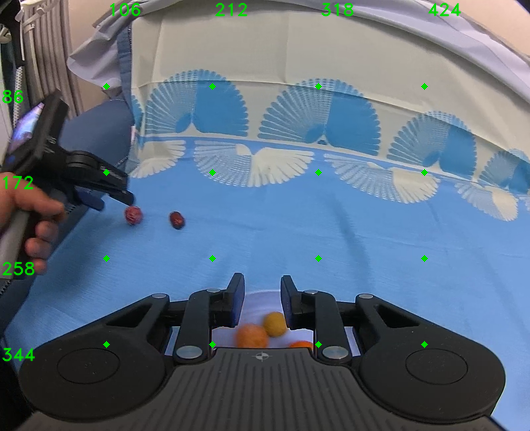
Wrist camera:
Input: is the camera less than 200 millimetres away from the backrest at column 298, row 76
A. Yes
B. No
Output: B. No
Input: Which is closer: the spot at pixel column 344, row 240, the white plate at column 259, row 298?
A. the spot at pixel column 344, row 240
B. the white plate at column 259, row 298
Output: B. the white plate at column 259, row 298
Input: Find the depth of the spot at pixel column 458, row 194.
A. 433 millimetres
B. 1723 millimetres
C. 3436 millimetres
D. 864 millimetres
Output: A. 433 millimetres
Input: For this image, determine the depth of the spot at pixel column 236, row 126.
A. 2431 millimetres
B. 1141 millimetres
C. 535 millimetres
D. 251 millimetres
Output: C. 535 millimetres
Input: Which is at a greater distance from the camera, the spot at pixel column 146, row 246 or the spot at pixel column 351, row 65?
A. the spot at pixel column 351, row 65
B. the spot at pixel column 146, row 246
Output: A. the spot at pixel column 351, row 65
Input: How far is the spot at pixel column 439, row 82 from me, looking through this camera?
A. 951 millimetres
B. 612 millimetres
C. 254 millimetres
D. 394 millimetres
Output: D. 394 millimetres
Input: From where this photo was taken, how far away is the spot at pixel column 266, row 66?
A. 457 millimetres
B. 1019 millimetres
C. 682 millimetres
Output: A. 457 millimetres
